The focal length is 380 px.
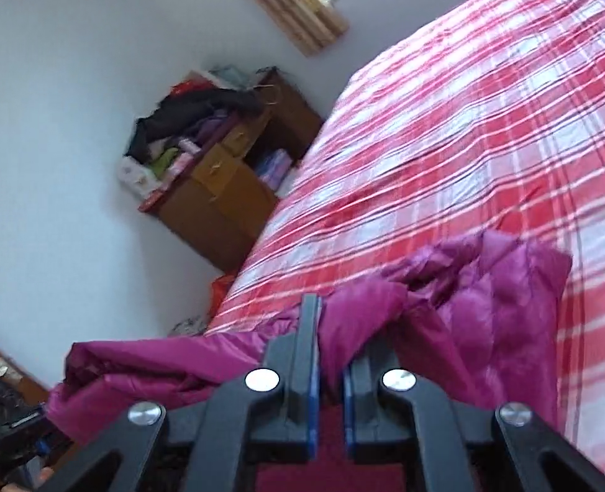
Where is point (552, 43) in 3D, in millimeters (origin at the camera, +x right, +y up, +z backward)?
(448, 354, -502)

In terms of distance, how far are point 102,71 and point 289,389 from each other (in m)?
2.683

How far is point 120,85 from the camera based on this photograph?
216.6cm

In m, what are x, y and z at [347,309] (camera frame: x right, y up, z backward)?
(0.012, -0.018, -0.105)

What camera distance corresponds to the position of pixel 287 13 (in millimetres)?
1955

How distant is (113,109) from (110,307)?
1237 mm

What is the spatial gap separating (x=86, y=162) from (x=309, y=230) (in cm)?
184.4

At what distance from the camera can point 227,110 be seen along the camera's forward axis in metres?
2.063

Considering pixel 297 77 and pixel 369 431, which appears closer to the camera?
pixel 369 431

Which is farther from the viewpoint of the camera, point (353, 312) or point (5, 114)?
point (5, 114)

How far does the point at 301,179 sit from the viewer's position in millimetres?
996

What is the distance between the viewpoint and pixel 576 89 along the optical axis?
0.399 metres

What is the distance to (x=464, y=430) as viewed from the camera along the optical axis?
6.7cm

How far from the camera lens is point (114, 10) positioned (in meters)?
2.183

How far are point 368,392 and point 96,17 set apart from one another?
9.857ft

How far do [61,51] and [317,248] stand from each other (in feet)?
7.885

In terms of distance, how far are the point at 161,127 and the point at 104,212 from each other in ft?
1.958

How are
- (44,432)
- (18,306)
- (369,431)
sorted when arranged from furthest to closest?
1. (18,306)
2. (44,432)
3. (369,431)

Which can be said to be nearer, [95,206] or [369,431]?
[369,431]

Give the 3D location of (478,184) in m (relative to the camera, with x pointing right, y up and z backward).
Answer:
(0.232, 0.078, -0.460)

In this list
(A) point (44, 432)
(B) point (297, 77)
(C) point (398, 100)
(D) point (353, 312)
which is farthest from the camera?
(B) point (297, 77)

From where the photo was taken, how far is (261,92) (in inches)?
87.32

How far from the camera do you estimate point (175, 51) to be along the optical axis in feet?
8.097
